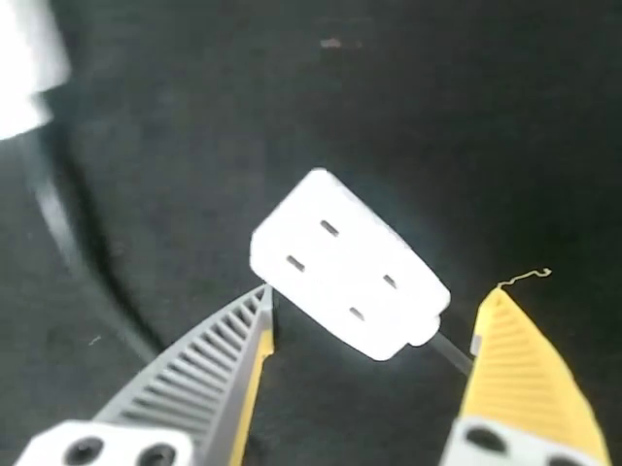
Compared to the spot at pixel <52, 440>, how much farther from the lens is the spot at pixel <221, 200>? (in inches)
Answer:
2.1 inches
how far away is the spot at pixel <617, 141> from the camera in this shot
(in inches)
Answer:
4.7 inches
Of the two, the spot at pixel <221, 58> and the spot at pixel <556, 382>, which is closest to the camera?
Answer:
the spot at pixel <556, 382>
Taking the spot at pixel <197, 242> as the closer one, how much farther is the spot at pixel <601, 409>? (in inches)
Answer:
0.8 inches
